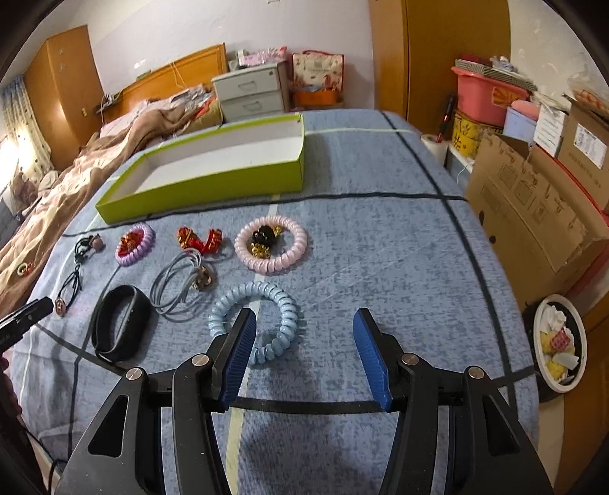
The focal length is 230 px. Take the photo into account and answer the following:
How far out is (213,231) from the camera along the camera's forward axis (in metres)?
0.17

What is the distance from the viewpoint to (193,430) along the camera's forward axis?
4.4 cm

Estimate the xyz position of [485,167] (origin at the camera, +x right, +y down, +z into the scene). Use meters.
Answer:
(0.485, -0.236, 0.449)

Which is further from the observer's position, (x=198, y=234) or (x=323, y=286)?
(x=198, y=234)

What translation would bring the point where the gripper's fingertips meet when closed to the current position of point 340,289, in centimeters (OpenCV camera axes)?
(2.2, -1.6, 1.0)

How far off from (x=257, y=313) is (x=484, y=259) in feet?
0.54

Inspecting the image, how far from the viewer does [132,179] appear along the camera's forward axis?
28.3cm

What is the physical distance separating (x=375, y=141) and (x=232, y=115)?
4.136 feet

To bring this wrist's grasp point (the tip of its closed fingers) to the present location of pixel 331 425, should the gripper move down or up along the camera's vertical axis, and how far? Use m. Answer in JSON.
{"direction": "down", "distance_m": 0.044}

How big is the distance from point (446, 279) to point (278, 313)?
0.11 metres

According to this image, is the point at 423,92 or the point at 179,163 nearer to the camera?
the point at 179,163

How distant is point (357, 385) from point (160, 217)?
0.24 metres

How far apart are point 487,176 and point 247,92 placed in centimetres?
123.8

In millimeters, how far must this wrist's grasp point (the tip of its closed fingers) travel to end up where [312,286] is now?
24

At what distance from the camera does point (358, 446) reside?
8.0 centimetres

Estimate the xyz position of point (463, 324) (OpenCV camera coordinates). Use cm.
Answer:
(9.4, 4.0, 11.0)

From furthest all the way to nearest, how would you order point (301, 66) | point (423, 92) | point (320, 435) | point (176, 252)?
1. point (301, 66)
2. point (423, 92)
3. point (176, 252)
4. point (320, 435)

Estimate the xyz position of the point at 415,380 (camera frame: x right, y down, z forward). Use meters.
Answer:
(0.037, 0.041, 0.063)

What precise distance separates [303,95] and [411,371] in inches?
63.91

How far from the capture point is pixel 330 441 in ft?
0.28

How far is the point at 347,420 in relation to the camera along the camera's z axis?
91mm

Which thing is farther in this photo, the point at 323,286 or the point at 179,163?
the point at 179,163

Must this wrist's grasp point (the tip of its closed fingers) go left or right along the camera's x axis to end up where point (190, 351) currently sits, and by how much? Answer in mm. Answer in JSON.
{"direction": "left", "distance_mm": 69}

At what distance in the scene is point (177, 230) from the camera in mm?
196

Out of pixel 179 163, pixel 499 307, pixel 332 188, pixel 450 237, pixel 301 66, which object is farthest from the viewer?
pixel 301 66

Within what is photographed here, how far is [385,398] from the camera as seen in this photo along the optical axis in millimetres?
62

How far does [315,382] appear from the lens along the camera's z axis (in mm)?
106
